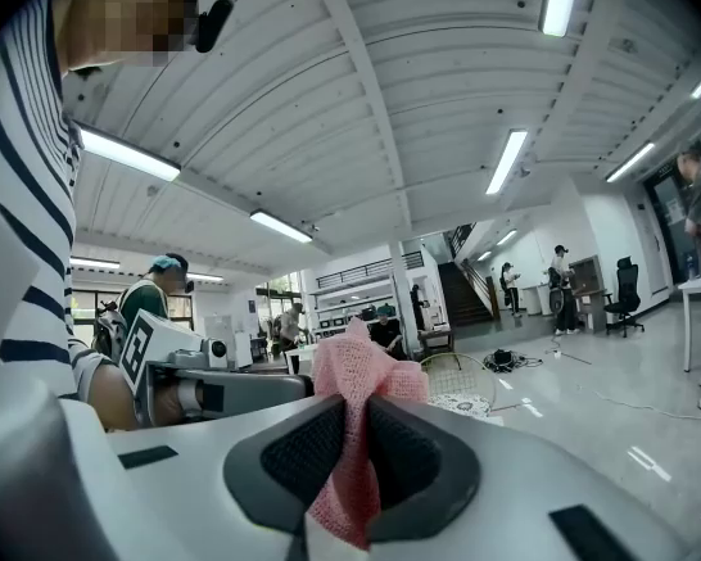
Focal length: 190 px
pixel (306, 266) or pixel (292, 189) in front - pixel (292, 189)
the cloth at (362, 369) depth value - 0.10 metres
distance camera to pixel (268, 149) - 1.74 metres
pixel (394, 234) distance from viewpoint - 4.05 metres
the cloth at (362, 369) → pixel (306, 266) length - 4.76 metres
pixel (501, 181)-to-pixel (441, 216) depth gap - 1.65 metres
pixel (476, 369) depth - 2.40 metres
